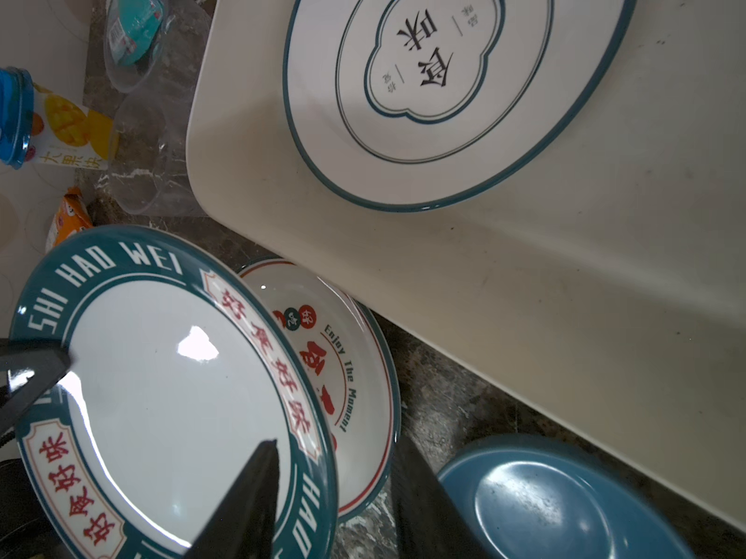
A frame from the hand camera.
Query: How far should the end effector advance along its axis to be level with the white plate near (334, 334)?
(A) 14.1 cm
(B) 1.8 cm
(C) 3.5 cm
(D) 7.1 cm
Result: A
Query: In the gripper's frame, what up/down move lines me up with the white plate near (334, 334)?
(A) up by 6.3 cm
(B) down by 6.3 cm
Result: B
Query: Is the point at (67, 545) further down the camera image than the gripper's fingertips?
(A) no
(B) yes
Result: B
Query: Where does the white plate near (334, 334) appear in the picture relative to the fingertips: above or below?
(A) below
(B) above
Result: B
